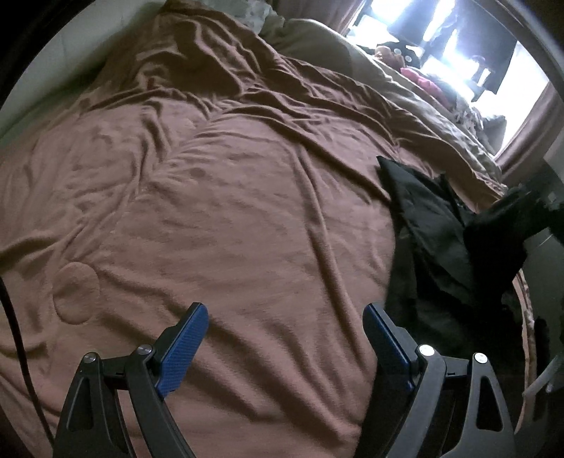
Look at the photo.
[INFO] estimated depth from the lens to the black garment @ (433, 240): 10 inches.
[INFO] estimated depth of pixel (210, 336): 5 inches.
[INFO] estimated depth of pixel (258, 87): 15 inches.
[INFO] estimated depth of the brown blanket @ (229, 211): 8 inches.
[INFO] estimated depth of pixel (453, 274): 10 inches.
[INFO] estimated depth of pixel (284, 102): 15 inches.
